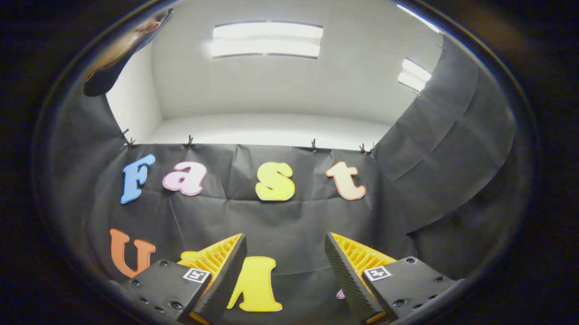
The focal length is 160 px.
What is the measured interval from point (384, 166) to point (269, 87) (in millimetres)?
1897

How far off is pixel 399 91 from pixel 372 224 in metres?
2.674

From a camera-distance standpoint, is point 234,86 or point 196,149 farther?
point 234,86

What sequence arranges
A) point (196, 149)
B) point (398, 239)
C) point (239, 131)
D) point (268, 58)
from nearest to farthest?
1. point (398, 239)
2. point (196, 149)
3. point (268, 58)
4. point (239, 131)

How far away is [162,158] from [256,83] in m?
1.720

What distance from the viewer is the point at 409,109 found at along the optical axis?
877 mm

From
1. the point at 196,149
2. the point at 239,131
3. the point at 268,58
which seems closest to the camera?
the point at 196,149

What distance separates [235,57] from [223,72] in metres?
0.312

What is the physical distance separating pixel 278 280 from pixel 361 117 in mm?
3108

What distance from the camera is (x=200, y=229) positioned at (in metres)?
0.586

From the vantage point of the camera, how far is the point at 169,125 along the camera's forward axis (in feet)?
6.709

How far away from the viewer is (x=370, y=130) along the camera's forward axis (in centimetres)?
269.4

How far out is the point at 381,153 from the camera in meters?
1.266

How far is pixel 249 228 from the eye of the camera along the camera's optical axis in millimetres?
680

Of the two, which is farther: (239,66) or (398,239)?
(239,66)

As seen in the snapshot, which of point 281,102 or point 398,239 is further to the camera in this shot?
point 281,102

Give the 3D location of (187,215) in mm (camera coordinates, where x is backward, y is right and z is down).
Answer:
(-610, -500, 293)

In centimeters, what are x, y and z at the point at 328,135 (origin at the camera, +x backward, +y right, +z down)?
(-237.0, 60.4, -48.4)

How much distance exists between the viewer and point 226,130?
83.47 inches

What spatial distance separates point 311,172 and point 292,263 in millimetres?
740

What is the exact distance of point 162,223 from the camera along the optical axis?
0.518 meters

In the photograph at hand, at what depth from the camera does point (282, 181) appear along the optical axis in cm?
101.1

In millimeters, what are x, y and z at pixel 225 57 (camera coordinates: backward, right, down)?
(-1435, -789, -1545)
